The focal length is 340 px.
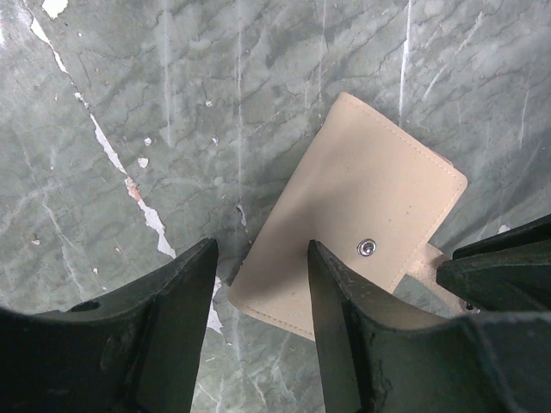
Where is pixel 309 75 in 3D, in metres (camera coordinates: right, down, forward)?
(0.015, -0.057, 0.144)

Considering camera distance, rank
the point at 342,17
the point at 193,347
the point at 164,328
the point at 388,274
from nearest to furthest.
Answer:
the point at 164,328 → the point at 193,347 → the point at 342,17 → the point at 388,274

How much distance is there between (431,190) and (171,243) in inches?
4.72

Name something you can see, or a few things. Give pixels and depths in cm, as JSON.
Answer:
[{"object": "silver snap stud", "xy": [366, 248], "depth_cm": 15.7}, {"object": "card holder", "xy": [362, 231], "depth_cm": 15.4}]

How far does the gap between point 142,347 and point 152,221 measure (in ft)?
0.25

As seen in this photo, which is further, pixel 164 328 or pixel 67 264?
pixel 67 264

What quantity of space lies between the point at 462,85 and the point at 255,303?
14.6 cm

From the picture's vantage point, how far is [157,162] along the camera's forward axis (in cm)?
13.8

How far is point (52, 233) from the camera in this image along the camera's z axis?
136 mm

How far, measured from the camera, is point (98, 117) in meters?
0.13

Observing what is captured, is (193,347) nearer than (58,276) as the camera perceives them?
Yes

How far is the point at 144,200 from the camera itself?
14.2cm

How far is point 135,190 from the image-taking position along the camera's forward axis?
5.50 inches

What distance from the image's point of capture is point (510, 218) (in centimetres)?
19.7

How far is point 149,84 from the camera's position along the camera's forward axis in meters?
0.13

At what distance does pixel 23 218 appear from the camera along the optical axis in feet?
0.43

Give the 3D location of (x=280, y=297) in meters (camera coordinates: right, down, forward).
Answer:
(0.003, 0.042, 0.159)

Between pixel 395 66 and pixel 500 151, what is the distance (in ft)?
0.27
